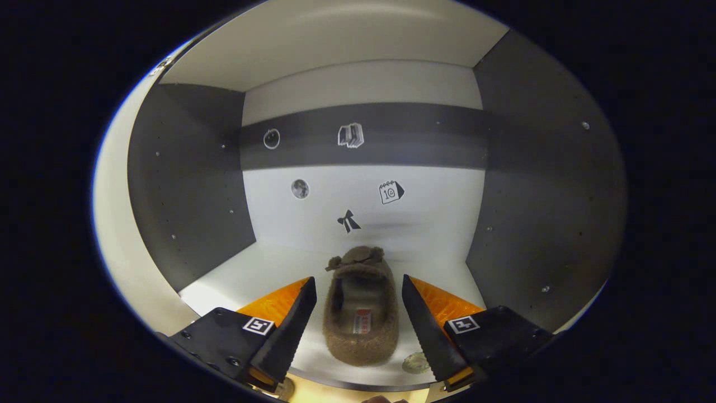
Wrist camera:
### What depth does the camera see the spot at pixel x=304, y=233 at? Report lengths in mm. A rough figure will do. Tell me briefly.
That's 347 mm.

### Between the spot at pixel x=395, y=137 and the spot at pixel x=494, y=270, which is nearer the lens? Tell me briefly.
The spot at pixel x=494, y=270 is the nearer one.

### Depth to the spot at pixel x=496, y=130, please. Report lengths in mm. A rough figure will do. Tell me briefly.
The spot at pixel x=496, y=130 sits about 182 mm away.

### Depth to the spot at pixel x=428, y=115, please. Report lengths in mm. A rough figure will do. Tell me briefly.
238 mm from the camera.

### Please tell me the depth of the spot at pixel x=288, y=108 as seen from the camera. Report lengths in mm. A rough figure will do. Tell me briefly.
I'd estimate 280 mm.

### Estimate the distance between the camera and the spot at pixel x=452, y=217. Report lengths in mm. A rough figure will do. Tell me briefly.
Approximately 277 mm.

